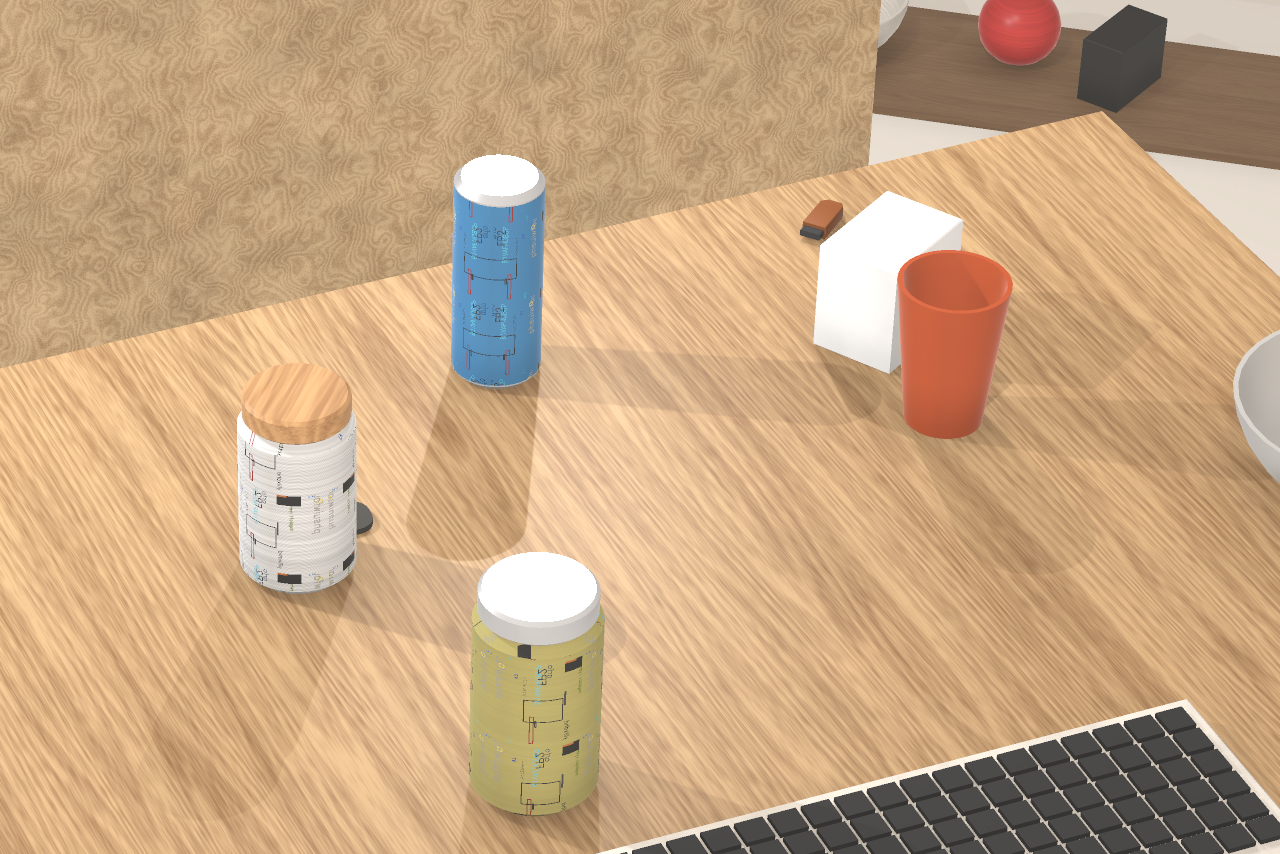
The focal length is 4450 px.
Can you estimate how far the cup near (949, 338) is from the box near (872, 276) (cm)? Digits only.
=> 9
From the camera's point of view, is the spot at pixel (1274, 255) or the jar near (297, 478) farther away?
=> spot at pixel (1274, 255)
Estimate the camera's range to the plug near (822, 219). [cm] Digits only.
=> 276
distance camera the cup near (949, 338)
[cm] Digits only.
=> 254
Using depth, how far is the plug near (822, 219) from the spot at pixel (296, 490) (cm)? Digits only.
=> 50
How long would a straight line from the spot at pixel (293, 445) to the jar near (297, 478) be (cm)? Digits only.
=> 2
